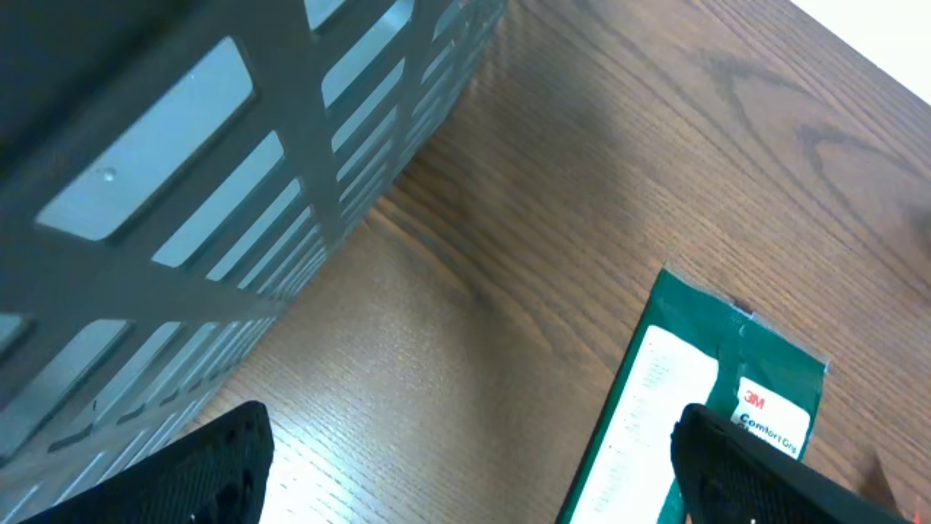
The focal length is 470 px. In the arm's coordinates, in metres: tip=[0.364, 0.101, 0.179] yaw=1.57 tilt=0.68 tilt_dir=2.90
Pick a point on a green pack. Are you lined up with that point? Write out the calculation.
Green pack: at (706, 357)
Spot straight below the gripper: (402, 383)
Gap right in the picture ≈ 0.194 m
Gap up in the picture ≈ 0.018 m
Picture right, in the arm's axes = (cos(yaw), sin(yaw)) = (cos(1.57), sin(1.57)) = (0.001, 1.000)
Picture up, in the arm's axes = (-sin(yaw), cos(yaw)) = (-1.000, 0.001)
Move = gap right × picture right + gap up × picture up = 0.194 × (0.001, 1.000) + 0.018 × (-1.000, 0.001) = (-0.018, 0.194) m
New position = tip + move = (0.364, 0.101) + (-0.018, 0.194) = (0.346, 0.295) m
Distance to move = √((-0.018)² + 0.194²) = 0.195 m
Lined up (within 0.02 m)? 0.195 ≥ 0.02, so no
